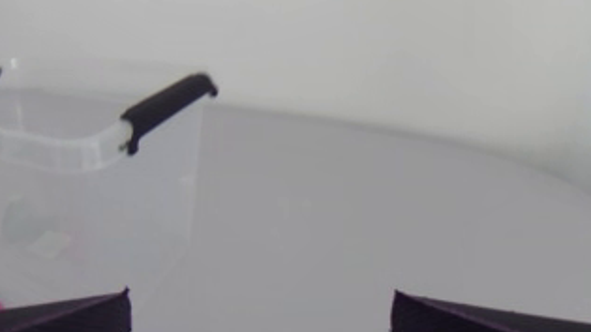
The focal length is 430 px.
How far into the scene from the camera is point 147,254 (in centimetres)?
35.0

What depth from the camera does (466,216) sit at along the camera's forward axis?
0.513m

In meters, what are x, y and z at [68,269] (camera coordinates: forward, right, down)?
(0.286, -0.172, 0.077)

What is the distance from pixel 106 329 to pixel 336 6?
2.196ft

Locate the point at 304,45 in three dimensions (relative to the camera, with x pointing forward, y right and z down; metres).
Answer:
(0.709, 0.017, -0.205)

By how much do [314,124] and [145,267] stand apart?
446 millimetres

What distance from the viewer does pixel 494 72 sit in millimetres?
667

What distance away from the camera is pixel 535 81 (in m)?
0.658

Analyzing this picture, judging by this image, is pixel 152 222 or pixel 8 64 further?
pixel 8 64

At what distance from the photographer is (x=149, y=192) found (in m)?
0.305

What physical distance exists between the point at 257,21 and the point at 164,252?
0.462 m

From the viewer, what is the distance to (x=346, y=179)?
0.574 m

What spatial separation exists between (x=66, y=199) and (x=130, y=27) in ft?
1.981

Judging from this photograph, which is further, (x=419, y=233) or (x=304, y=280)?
(x=419, y=233)

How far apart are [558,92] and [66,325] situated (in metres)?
0.801

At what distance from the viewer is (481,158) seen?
0.681m

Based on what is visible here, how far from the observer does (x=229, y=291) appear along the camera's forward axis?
0.368 m

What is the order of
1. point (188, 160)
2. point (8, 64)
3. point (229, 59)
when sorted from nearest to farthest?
point (188, 160)
point (8, 64)
point (229, 59)

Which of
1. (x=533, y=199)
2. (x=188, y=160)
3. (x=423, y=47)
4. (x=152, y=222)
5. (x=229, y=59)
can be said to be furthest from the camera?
(x=229, y=59)

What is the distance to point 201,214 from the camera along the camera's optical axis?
471 millimetres

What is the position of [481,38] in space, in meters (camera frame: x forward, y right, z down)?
(0.647, 0.312, -0.216)

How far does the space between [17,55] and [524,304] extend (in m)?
1.042

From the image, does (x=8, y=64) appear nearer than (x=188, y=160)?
No
